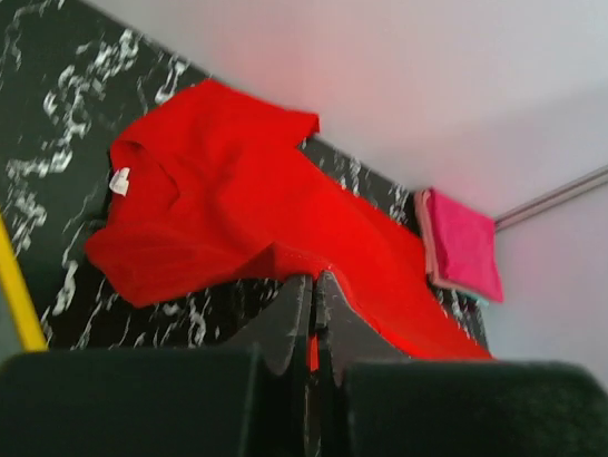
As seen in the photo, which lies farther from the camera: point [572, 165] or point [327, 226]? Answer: point [572, 165]
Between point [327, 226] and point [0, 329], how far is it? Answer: 424 millimetres
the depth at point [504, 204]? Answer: 1005 millimetres
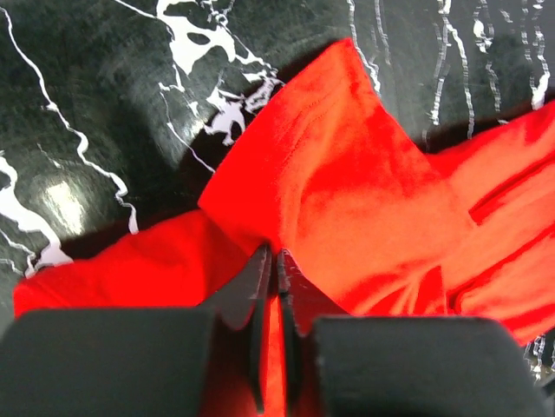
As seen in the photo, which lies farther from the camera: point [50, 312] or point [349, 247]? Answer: point [349, 247]
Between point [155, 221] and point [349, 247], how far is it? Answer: 101 millimetres
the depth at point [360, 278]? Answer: 196 millimetres
